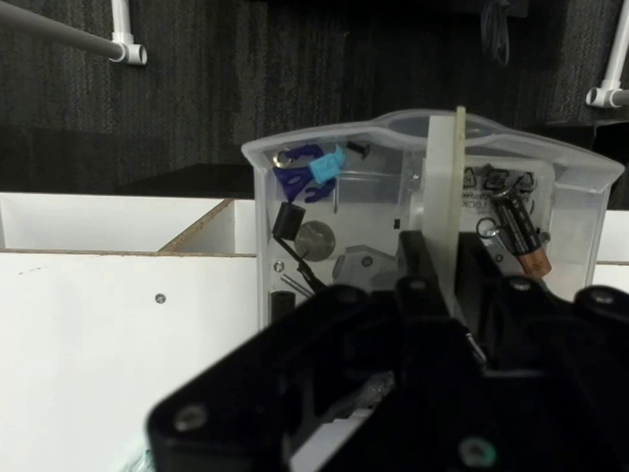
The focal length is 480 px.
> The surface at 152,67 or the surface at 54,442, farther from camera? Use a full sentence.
Between the surface at 152,67 and the surface at 54,442, the one lying at greater depth is the surface at 152,67.
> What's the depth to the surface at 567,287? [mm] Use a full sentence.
Along the camera's viewing axis, the surface at 567,287 is 231 mm out.
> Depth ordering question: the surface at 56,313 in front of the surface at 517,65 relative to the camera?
Yes.
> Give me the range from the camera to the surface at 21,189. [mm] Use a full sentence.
Relative to the camera, the surface at 21,189 sits at a depth of 1173 mm.
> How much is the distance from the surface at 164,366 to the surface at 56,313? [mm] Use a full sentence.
The surface at 56,313 lies at a distance from the surface at 164,366 of about 88 mm.
